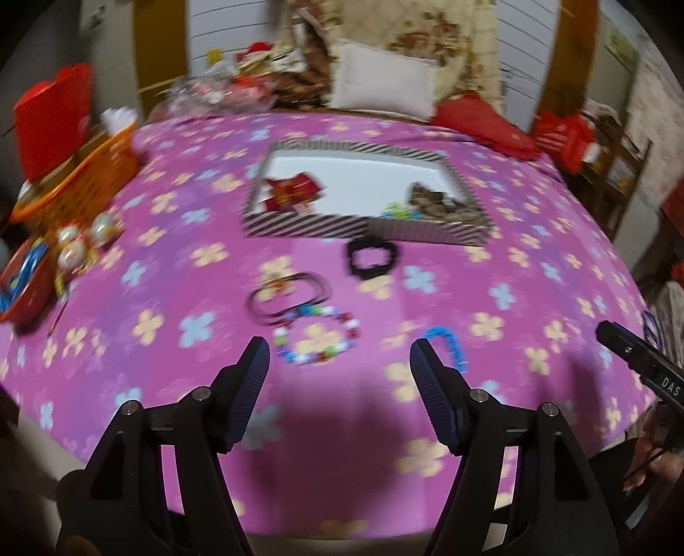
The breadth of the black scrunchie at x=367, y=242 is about 6 cm.
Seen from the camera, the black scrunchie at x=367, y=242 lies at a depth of 31 cm.
